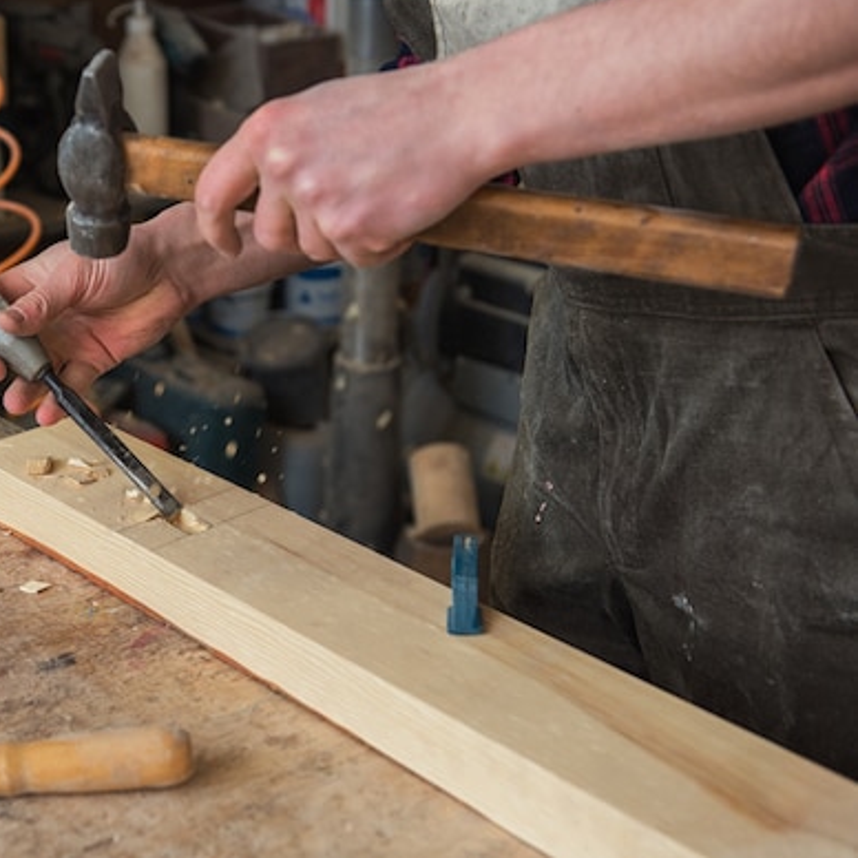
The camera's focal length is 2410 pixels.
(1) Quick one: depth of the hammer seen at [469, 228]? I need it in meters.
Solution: 1.103 m
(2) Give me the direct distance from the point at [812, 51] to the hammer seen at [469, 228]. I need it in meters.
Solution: 0.181 m
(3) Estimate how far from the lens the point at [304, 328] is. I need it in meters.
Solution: 2.559 m
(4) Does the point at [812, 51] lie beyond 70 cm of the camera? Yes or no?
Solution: yes
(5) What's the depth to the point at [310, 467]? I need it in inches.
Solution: 102.6 in
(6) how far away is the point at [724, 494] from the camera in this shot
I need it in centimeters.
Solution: 122.4 cm
